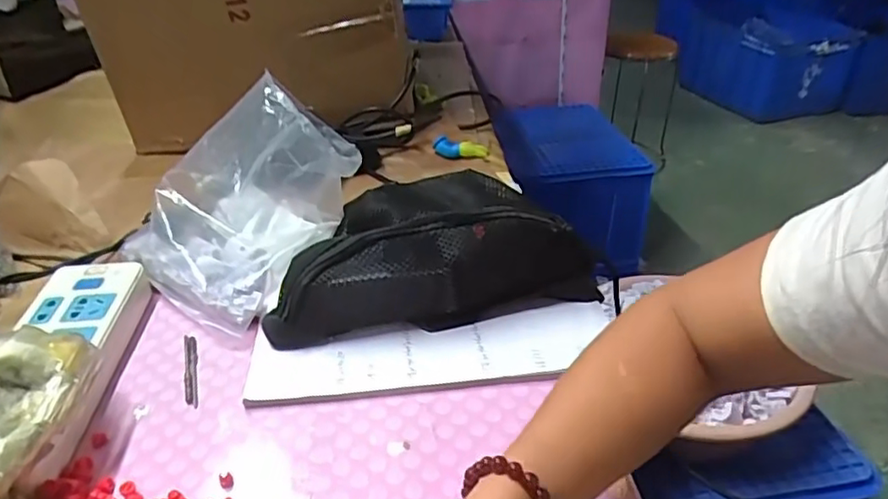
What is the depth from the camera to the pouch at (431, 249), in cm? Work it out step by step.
Edge pixels: (261, 320), (594, 257)
Real size parallel to the image plane ≈ 29.6 cm
Size in pixels = √((594 − 261)² + (320 − 257)²) = 339 px
Focal length ≈ 630 px
Distance from the camera = focal length × real size / size in pixels = 630 × 29.6 / 339 = 55.0 cm
